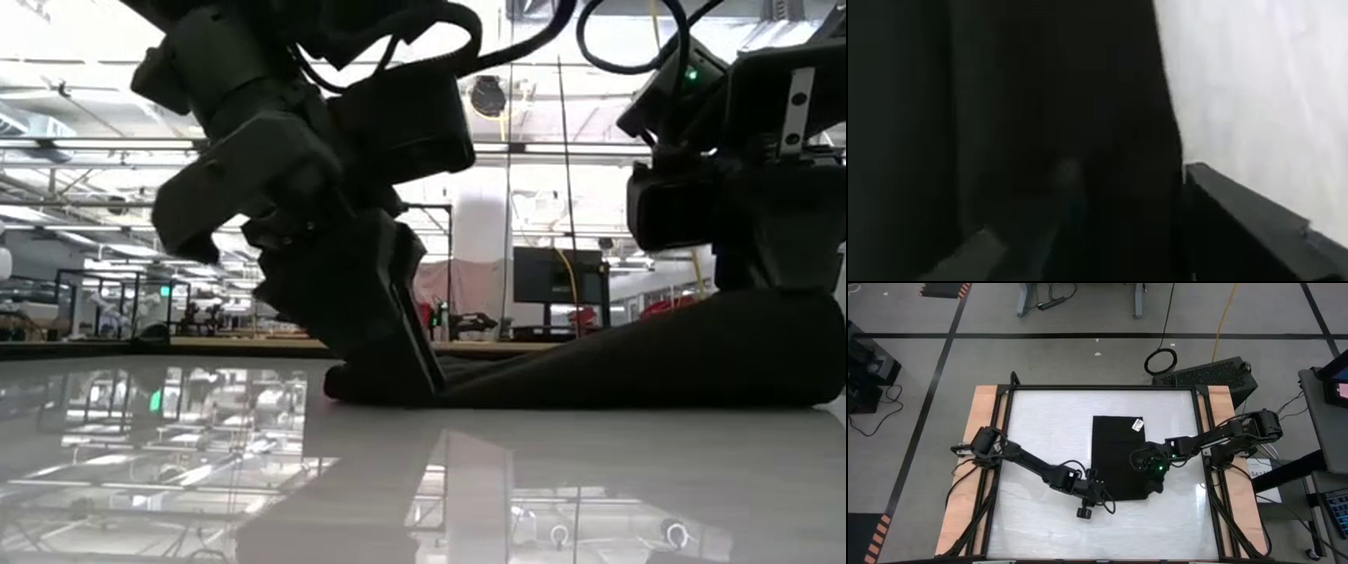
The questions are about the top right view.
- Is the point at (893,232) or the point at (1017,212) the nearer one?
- The point at (1017,212).
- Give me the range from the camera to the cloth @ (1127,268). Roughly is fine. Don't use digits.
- Ten centimetres.
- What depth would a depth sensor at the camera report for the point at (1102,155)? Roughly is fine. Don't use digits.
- Eleven centimetres.
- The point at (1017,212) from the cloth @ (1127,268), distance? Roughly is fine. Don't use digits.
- Three centimetres.
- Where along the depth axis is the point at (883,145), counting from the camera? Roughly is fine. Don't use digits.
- Eleven centimetres.
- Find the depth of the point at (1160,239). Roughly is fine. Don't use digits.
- Eleven centimetres.
